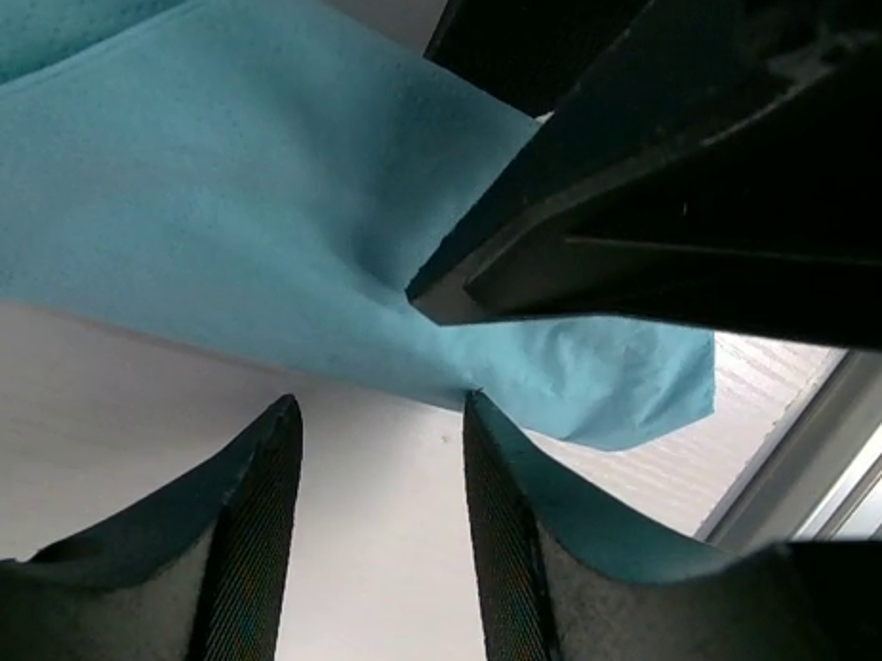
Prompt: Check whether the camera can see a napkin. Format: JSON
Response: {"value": true}

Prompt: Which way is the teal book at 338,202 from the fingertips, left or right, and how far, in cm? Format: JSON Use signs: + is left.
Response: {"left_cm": null}

